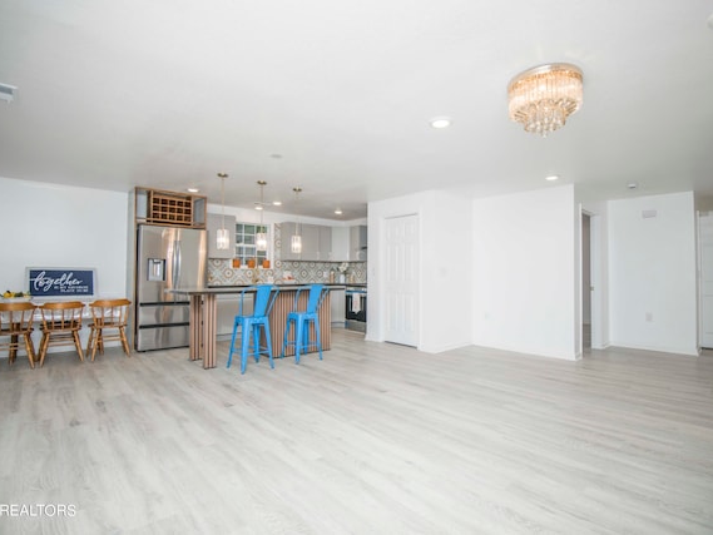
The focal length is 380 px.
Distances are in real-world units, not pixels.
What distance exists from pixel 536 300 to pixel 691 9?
13.8ft

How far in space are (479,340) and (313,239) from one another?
396cm

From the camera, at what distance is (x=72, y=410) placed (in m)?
3.13

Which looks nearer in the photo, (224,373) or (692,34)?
(692,34)

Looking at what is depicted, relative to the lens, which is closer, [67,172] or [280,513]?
[280,513]

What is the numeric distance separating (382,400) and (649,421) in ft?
6.79

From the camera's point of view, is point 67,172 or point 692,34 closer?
point 692,34

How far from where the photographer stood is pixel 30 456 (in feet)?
7.68

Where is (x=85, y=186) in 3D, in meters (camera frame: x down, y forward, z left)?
(-1.15, 5.49, 3.84)

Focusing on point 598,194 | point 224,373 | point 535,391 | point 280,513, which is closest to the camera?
point 280,513

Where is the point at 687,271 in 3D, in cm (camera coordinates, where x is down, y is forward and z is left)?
(5, 536, -475)

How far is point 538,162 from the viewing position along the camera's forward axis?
4083 mm

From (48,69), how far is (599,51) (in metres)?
3.15

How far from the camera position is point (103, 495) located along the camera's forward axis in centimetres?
193

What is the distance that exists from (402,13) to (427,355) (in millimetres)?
4352

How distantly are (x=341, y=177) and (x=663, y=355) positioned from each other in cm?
513

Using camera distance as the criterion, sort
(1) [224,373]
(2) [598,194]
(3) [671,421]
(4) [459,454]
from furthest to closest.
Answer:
(2) [598,194] > (1) [224,373] > (3) [671,421] > (4) [459,454]

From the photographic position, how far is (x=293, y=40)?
198cm

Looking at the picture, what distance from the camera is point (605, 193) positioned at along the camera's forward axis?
18.2 ft

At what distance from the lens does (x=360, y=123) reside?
10.0 feet

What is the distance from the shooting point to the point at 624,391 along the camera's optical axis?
3.61m

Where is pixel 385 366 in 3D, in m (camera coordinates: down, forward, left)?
(1.21, 4.63, -0.35)

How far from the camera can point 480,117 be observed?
2908mm
